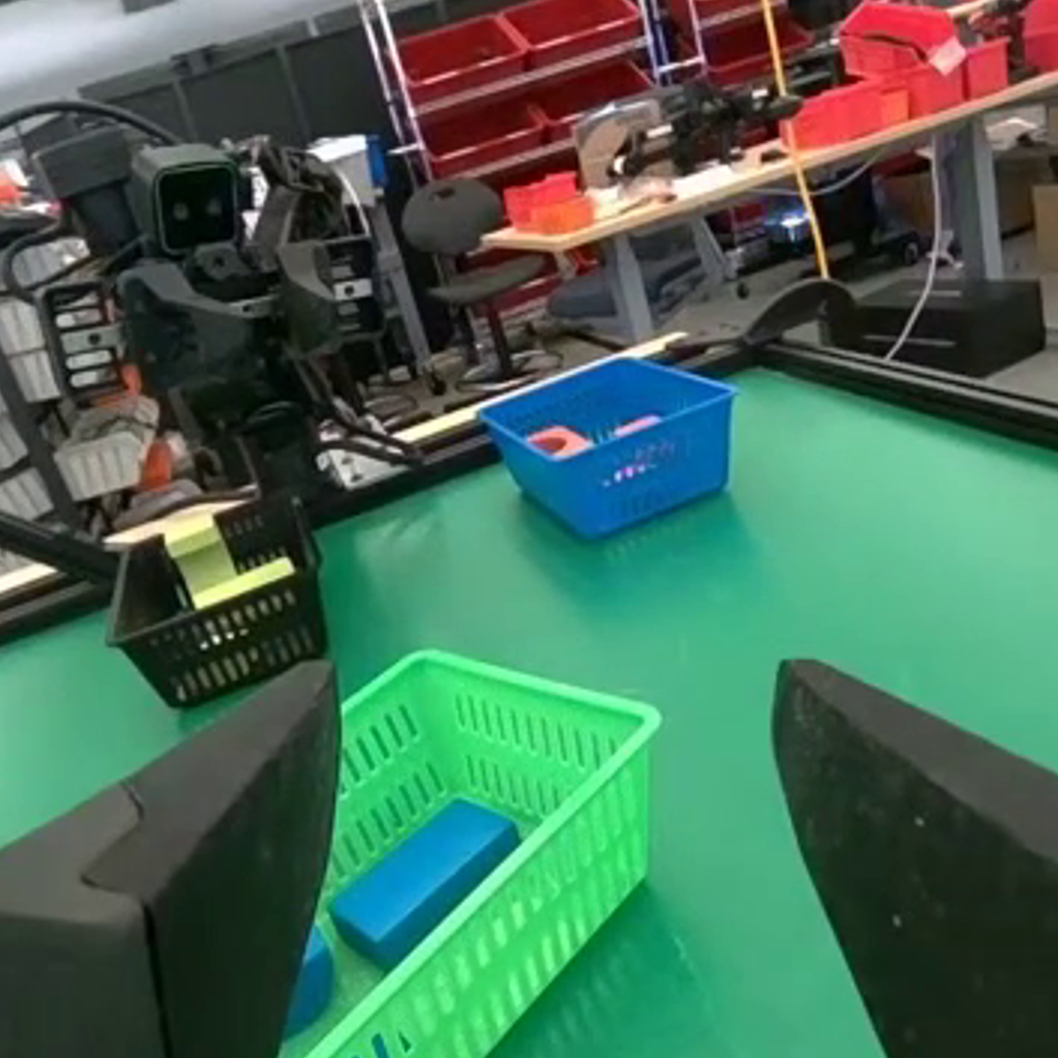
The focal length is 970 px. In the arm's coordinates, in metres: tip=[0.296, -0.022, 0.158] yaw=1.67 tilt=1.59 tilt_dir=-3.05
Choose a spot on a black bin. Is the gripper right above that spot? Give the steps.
Black bin: pixel (220, 648)
Spot straight below the gripper: below the picture
Error right in the picture ≈ -0.171 m
Error up in the picture ≈ 0.330 m
Picture right, in the arm's axes = (cos(yaw), sin(yaw)) = (cos(1.67), sin(1.67)) = (-0.099, 0.995)
Picture up, in the arm's axes = (-sin(yaw), cos(yaw)) = (-0.995, -0.099)
Move = error right * picture right + error up * picture up = -0.171 * (-0.099, 0.995) + 0.330 * (-0.995, -0.099) = (-0.311, -0.203) m
New position = tip + move = (0.296, -0.022) + (-0.311, -0.203) = (-0.015, -0.225) m
Length of the move = sqrt((-0.311)^2 + (-0.203)^2) = 0.371 m
Lined up (within 0.02 m)? 0.371 >= 0.02, so no
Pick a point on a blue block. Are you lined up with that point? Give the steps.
Blue block: pixel (391, 906)
Spot straight below the gripper: below the picture
Error right in the picture ≈ -0.075 m
Error up in the picture ≈ 0.136 m
Picture right, in the arm's axes = (cos(yaw), sin(yaw)) = (cos(1.67), sin(1.67)) = (-0.099, 0.995)
Picture up, in the arm's axes = (-sin(yaw), cos(yaw)) = (-0.995, -0.099)
Move = error right * picture right + error up * picture up = -0.075 * (-0.099, 0.995) + 0.136 * (-0.995, -0.099) = (-0.128, -0.088) m
New position = tip + move = (0.296, -0.022) + (-0.128, -0.088) = (0.168, -0.110) m
Length of the move = sqrt((-0.128)^2 + (-0.088)^2) = 0.155 m
Lined up (within 0.02 m)? 0.155 >= 0.02, so no
